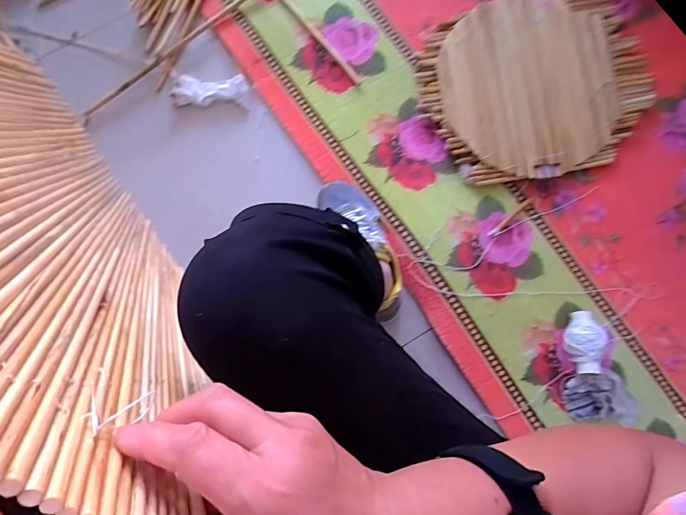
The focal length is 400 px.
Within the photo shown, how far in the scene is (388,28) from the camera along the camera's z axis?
0.748 m

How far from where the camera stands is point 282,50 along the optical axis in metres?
0.751

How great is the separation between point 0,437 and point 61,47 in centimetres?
86.7

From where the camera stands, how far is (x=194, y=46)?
813 millimetres

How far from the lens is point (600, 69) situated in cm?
71.2

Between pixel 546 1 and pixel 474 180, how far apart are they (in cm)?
36.9

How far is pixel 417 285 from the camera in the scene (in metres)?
0.690

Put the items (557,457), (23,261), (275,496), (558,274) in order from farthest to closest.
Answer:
(558,274)
(557,457)
(23,261)
(275,496)

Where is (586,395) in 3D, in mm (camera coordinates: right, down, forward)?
(403, 227, 668)

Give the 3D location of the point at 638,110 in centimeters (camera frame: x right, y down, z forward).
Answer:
(54.6, -27.2, 74.7)

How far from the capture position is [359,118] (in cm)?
73.5

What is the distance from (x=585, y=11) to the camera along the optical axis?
0.750 meters

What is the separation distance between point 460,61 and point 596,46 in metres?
0.250

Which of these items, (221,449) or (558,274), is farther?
(558,274)

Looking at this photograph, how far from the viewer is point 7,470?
0.423 ft

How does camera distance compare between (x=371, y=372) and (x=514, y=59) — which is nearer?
(x=371, y=372)

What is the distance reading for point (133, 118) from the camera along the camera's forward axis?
28.96 inches

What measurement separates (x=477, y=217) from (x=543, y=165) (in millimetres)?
146

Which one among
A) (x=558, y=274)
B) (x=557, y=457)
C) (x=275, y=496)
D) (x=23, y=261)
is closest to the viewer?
(x=275, y=496)

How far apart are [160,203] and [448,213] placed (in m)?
0.513

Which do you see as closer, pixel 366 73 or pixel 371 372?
pixel 371 372

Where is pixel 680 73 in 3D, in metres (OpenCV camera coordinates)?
(0.629, -0.343, 0.753)

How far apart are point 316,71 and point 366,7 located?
155 millimetres
